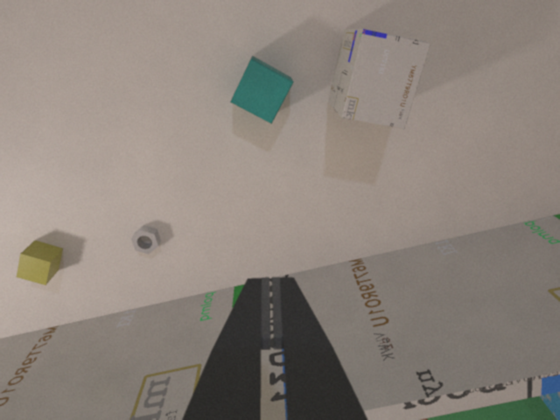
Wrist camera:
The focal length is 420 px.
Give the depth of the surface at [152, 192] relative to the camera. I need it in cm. 43.9 centimetres
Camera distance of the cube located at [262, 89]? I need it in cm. 36.1 centimetres
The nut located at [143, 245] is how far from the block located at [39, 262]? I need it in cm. 10.4 centimetres
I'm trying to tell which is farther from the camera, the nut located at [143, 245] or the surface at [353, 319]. The nut located at [143, 245]
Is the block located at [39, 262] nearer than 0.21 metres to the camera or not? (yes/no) No
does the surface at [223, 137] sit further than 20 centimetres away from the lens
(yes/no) Yes
